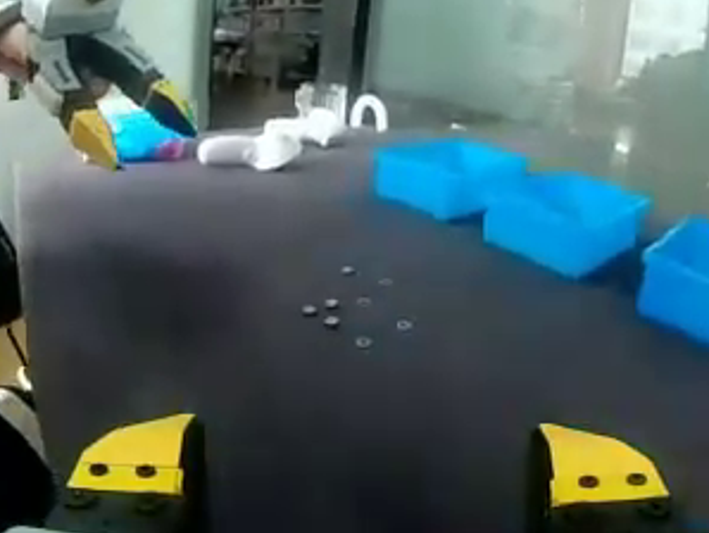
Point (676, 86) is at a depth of 21.2 inches.
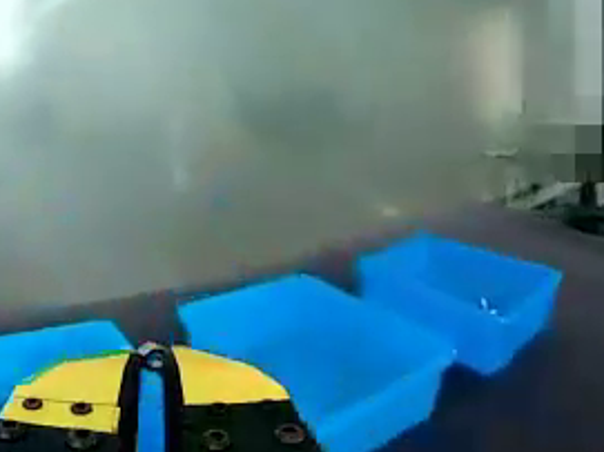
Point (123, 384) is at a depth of 3.5 inches.
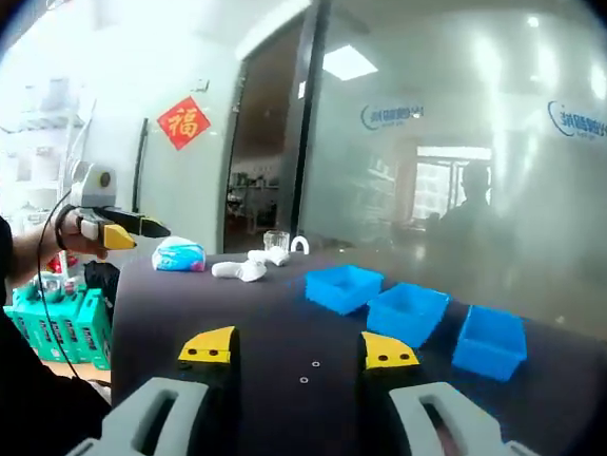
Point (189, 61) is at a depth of 49.8 inches.
